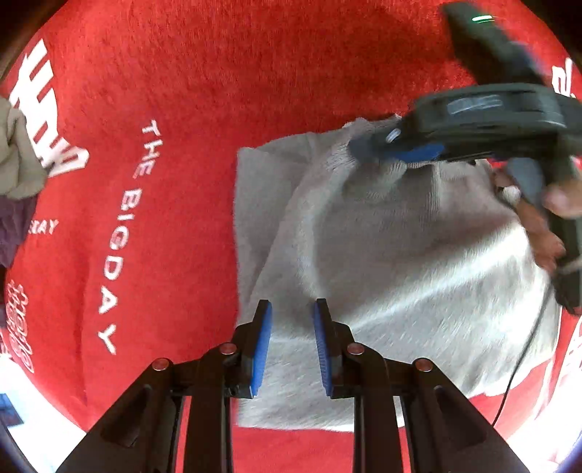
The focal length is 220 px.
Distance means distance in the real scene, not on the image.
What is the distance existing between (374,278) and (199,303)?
0.15 m

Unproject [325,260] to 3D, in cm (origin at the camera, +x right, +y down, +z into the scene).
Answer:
(2.3, 1.1, 15.8)

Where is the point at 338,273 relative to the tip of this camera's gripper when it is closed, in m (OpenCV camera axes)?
(0.032, -0.015, 0.022)

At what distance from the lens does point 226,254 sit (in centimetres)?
19.4

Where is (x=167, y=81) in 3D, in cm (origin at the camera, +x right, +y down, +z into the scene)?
(-14.1, -18.5, 17.2)

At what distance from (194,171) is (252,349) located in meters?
0.20

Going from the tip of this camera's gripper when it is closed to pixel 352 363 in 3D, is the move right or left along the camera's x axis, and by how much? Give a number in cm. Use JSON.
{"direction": "right", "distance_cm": 2.3}

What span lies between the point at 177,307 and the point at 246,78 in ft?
0.79

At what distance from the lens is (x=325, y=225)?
168mm

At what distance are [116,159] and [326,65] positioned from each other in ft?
0.97

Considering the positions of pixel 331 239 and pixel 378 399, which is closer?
pixel 378 399

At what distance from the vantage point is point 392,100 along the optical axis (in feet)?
0.63

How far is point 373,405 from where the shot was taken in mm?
52

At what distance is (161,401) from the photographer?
51mm

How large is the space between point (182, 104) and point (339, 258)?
24.6 cm

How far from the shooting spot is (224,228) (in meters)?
0.20

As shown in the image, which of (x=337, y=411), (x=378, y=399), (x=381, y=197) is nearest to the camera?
(x=378, y=399)

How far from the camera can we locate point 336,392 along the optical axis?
0.07 meters

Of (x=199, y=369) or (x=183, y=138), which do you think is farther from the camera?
(x=183, y=138)

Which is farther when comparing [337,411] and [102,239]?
[102,239]

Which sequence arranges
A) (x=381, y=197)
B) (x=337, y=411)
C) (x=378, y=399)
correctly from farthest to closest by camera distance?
(x=381, y=197) → (x=337, y=411) → (x=378, y=399)

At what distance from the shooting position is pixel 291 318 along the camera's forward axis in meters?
0.14

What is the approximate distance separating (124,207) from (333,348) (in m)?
0.27

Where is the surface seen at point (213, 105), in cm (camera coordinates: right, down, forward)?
(-9.1, -16.1, 21.0)

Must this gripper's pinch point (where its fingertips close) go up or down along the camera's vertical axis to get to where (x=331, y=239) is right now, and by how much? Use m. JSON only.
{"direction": "up", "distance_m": 0.039}

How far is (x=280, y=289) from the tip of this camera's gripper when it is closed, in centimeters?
2.0

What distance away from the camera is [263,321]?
10.4 centimetres
